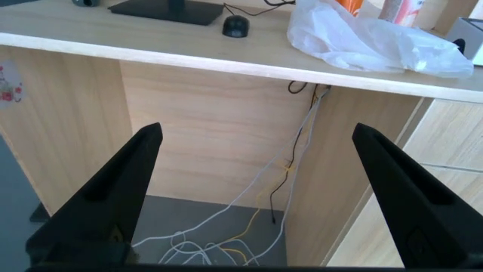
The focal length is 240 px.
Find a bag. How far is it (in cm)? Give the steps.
Position in the image: (377, 39)
Edges: (290, 18), (465, 77)
Size in pixels = sqrt((465 - 290)^2 + (77 - 18)^2) = 185 px
Actual size: about 28.0 cm
Distance from the camera = focal length * actual size / size in pixels = 240 * 28.0 / 185 = 36.3 cm
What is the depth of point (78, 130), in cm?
68.5
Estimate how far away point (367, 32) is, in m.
0.35
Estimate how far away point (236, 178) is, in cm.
109.4
